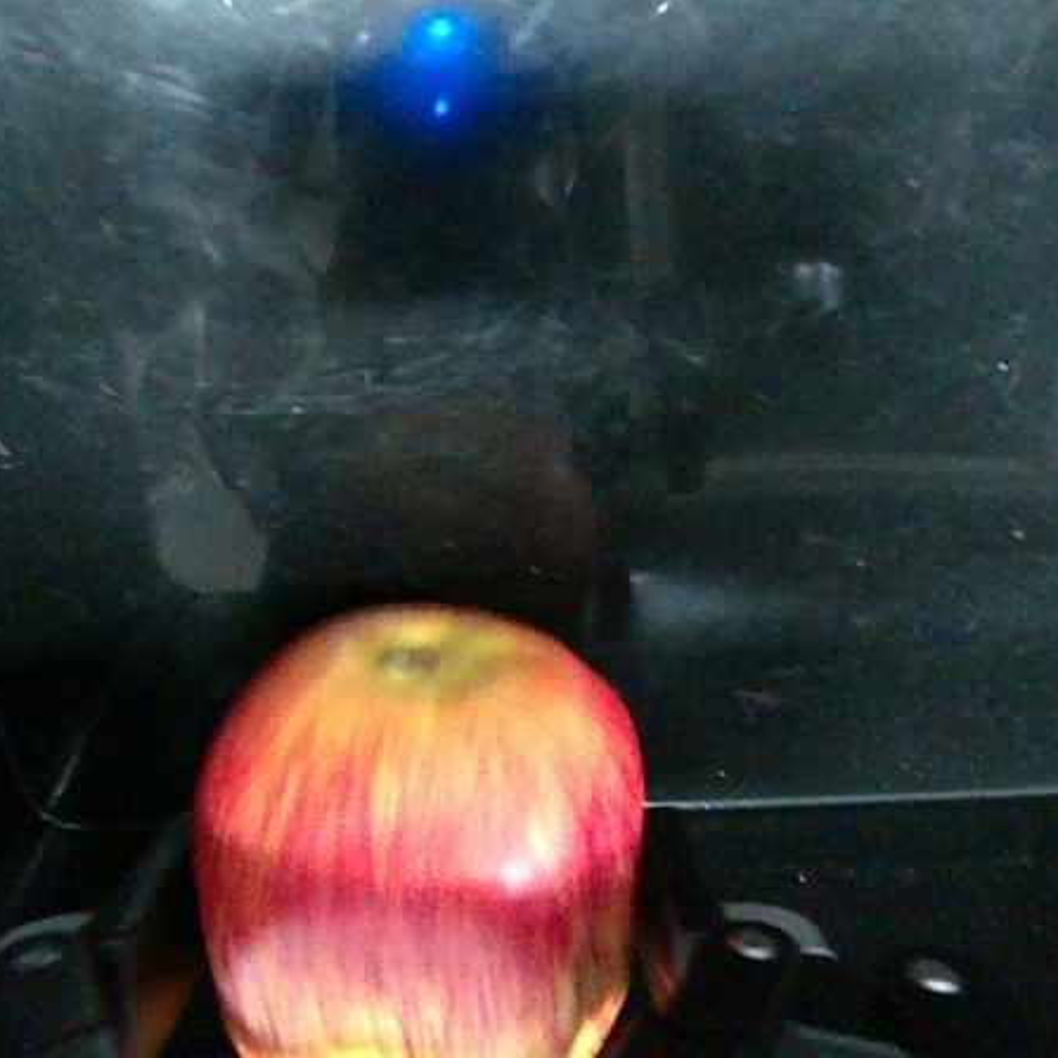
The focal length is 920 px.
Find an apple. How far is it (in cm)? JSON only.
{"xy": [420, 820], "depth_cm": 12.0}
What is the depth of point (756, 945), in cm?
10.9
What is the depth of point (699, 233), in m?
0.13
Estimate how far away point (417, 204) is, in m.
0.13
